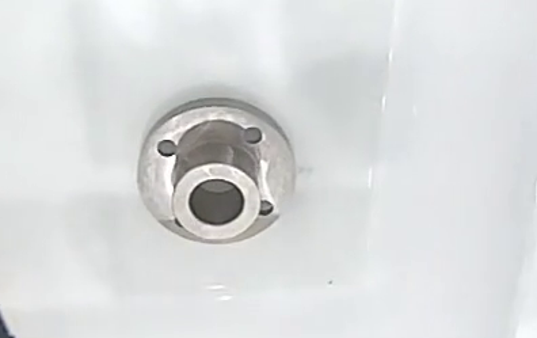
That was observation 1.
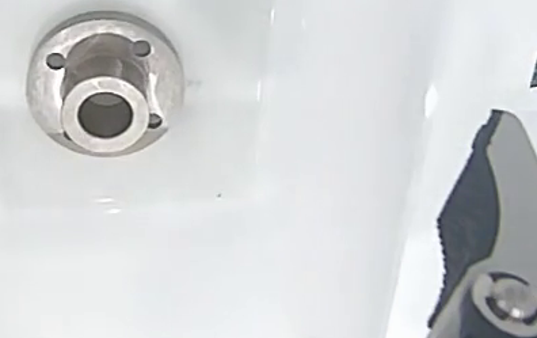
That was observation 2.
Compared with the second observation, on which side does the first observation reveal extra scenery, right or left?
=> left
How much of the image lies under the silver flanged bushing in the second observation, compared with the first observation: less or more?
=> more
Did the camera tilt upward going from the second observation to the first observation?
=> yes
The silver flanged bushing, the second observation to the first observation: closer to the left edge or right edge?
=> right edge
